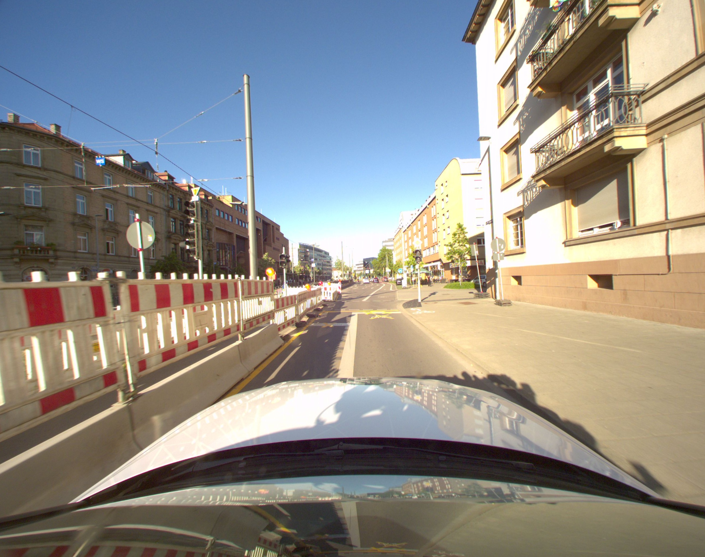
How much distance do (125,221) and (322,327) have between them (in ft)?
122

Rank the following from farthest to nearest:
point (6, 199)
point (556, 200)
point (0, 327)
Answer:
point (6, 199) → point (556, 200) → point (0, 327)

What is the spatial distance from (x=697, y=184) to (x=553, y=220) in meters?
4.11

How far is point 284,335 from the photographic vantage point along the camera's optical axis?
677cm

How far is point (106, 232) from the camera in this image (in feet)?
97.4

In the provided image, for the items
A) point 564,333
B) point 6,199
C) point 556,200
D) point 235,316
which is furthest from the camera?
point 6,199

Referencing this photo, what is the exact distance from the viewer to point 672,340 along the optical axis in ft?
15.6

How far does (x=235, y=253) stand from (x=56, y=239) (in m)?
35.4

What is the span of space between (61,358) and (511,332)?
8086 millimetres

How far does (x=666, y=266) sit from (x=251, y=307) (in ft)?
30.4

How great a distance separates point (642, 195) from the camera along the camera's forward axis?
21.6 ft

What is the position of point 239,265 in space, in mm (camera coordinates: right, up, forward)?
(-24433, 2306, 54629)

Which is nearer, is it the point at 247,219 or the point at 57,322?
the point at 57,322

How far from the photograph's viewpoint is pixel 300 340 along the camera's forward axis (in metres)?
6.71

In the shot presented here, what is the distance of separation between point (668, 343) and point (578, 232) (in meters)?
5.29

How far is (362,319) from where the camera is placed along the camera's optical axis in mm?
9792

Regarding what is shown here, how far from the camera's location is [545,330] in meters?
6.20

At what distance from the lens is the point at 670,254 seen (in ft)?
19.8

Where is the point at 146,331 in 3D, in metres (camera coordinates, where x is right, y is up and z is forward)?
(-2.08, -0.53, 2.60)

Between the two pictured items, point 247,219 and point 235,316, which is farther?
point 247,219

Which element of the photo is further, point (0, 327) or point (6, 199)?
point (6, 199)

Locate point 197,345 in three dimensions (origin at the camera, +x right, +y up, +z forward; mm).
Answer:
(-2004, -844, 3297)

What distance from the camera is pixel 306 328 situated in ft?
27.1
